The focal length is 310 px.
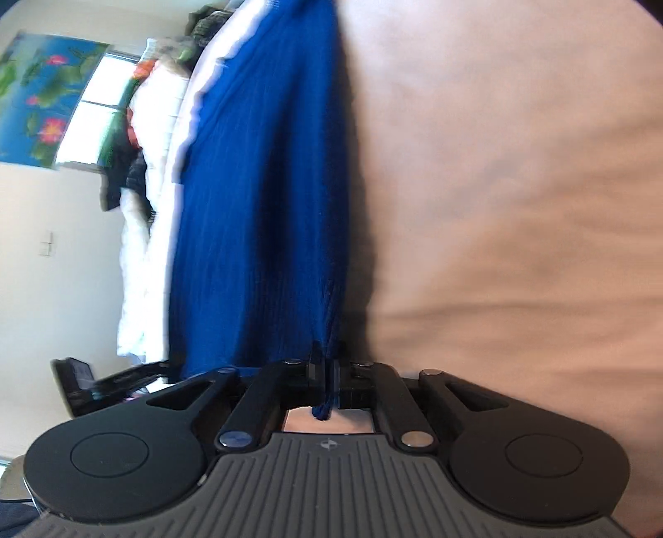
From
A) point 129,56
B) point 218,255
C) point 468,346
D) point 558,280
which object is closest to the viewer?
point 558,280

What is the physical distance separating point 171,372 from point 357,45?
0.401 metres

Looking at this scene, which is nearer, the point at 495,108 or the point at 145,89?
the point at 495,108

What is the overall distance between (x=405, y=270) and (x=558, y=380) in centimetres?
7.4

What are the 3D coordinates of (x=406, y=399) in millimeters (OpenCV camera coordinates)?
(20, 31, 74)

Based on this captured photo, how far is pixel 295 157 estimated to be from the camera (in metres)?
0.194

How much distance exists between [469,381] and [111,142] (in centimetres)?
143.1

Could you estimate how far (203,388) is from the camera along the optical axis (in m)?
0.081

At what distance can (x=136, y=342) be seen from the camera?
0.832 metres

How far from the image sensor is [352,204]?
0.148 meters

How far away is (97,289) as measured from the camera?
5.742 feet

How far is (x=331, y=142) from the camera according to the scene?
0.520ft

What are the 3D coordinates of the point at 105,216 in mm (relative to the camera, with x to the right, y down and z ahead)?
(-1601, -442, 1774)

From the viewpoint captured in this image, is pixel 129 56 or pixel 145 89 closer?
pixel 145 89

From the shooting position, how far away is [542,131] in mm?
79

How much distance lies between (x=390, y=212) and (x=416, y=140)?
0.118 feet

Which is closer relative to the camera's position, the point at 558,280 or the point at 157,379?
the point at 558,280

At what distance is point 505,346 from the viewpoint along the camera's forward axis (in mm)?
88

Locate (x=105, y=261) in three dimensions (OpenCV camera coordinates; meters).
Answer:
(-1.581, -0.116, 1.789)

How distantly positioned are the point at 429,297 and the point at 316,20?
0.258 metres

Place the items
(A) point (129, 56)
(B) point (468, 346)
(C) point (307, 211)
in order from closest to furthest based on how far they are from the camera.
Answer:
(B) point (468, 346) < (C) point (307, 211) < (A) point (129, 56)

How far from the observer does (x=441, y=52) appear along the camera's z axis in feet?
0.384
